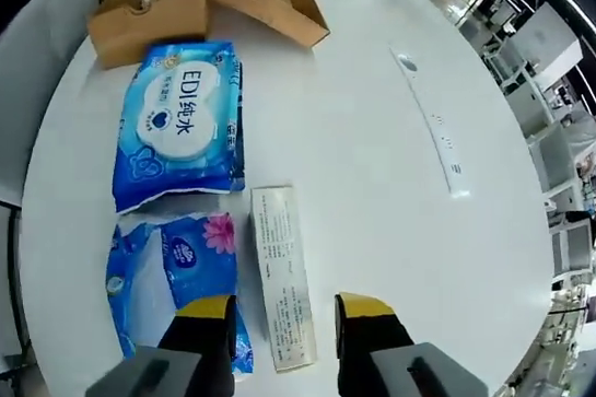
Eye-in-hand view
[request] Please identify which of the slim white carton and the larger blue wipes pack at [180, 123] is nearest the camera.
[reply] the slim white carton
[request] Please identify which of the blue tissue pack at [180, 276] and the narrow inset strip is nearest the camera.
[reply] the blue tissue pack
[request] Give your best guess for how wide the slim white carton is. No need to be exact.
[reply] 3 centimetres
